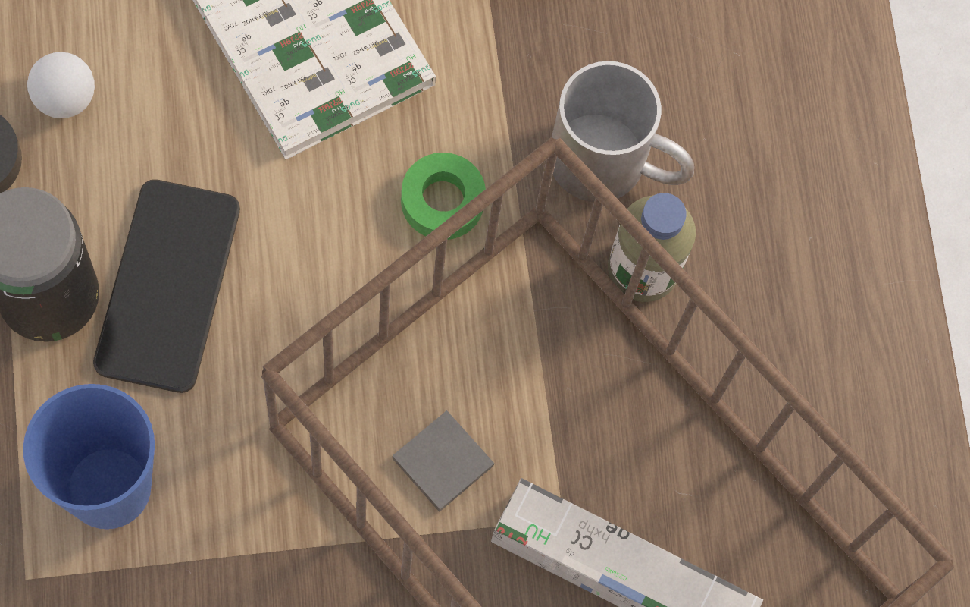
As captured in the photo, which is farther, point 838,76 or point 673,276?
point 838,76

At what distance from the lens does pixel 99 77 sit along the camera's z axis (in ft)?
5.14

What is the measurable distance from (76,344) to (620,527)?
0.42m

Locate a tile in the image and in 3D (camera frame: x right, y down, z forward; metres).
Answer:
[442, 460], at (-0.030, 0.113, 1.476)

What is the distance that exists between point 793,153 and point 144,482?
56.1cm

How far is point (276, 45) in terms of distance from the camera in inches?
61.59

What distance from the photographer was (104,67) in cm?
156.9

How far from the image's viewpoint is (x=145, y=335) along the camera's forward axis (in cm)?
149.3

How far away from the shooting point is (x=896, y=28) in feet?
8.44

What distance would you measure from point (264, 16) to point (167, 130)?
115 millimetres

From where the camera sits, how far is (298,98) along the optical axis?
1.55 metres

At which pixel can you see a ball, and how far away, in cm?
(61,85), 151.1 cm

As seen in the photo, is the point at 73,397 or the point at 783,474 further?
the point at 783,474

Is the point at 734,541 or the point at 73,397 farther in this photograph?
the point at 734,541

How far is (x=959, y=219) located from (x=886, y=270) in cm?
98.2

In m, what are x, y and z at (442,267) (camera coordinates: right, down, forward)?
(-0.030, -0.025, 1.455)

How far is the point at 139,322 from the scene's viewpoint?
4.908 ft

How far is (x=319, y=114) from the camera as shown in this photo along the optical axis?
1.55 meters

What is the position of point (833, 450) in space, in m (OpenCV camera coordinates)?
(0.231, 0.097, 1.361)
